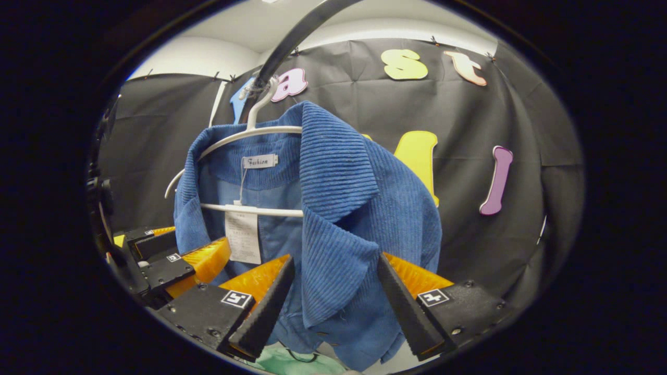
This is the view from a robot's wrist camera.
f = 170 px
What's the depth to the blue corduroy jacket near 333,219? Report lengths in centimetres.
~11.1 cm
The point at 236,201 is how far from the blue corduroy jacket near 333,219? Report lengths in centimetres.
~12.9 cm
How far is the point at 235,85 from where the picture was taken? Report lengths in centimetres.
~73.4 cm
